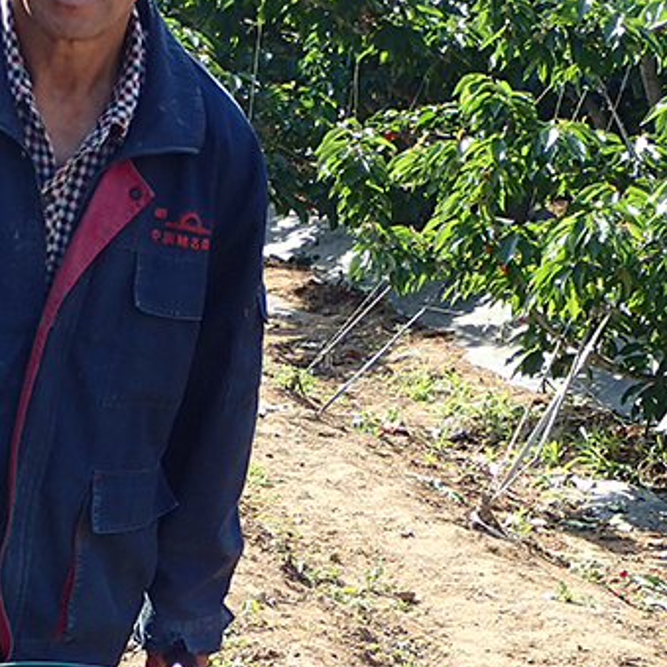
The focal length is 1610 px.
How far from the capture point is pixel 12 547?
244cm

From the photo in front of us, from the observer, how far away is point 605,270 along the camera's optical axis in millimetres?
7648

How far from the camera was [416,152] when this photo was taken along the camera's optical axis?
9.24 metres

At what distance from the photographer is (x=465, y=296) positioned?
924cm

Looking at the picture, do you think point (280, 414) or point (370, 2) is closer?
point (280, 414)

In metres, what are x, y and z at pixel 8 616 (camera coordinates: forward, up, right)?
(2.47, -0.44, -0.51)

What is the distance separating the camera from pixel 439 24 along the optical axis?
434 inches

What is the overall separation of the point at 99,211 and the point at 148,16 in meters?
0.38

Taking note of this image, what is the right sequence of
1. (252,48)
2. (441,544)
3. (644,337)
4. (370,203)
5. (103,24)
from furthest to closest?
1. (252,48)
2. (370,203)
3. (644,337)
4. (441,544)
5. (103,24)

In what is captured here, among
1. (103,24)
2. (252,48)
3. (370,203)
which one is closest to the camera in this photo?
(103,24)

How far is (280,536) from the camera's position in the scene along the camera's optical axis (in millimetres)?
6982

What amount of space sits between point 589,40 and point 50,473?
7.21m

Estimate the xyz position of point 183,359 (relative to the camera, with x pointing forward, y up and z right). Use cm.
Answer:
(257, -4, -24)

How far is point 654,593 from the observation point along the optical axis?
23.7 feet

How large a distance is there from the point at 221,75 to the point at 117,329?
10.6 metres

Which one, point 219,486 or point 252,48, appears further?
point 252,48

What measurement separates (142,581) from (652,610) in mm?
4727

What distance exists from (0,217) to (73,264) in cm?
13

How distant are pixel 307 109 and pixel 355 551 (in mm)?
6031

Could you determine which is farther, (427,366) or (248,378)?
(427,366)

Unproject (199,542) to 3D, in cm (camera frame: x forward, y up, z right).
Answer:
(271, -35, -23)

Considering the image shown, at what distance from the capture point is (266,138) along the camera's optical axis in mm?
12741

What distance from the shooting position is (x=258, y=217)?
267 centimetres
